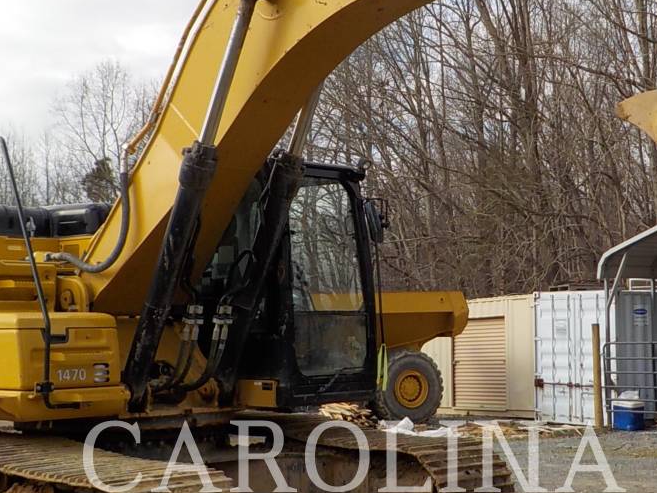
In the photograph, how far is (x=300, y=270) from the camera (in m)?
7.36

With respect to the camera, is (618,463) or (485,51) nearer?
(618,463)

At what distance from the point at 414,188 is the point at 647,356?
1135cm

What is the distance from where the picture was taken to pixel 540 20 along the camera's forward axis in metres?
25.8

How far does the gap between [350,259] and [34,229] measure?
2.12m

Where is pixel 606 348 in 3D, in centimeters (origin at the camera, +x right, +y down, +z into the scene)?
(357, 131, 1613)

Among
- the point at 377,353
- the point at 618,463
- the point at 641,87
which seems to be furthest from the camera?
the point at 641,87

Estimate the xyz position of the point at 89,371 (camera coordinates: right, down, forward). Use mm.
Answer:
(-1197, 626, 6585)

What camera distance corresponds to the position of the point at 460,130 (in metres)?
26.1

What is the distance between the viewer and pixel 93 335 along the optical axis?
21.7 ft

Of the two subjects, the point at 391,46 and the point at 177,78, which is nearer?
the point at 177,78

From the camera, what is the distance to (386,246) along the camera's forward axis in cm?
2759

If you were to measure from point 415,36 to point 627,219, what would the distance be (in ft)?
20.5

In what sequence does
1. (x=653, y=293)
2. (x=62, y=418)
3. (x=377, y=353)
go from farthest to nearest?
(x=653, y=293), (x=377, y=353), (x=62, y=418)

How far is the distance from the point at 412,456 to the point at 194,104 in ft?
7.73

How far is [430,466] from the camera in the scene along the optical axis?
7034mm

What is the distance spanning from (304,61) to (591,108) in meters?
19.0

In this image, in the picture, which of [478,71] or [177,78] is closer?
[177,78]

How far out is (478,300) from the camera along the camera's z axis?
19085mm

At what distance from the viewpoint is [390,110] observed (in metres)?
27.2

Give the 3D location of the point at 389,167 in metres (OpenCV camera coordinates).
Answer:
(1.31, -1.70, 27.16)

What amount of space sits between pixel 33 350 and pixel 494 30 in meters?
20.4

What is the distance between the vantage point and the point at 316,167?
7642 millimetres
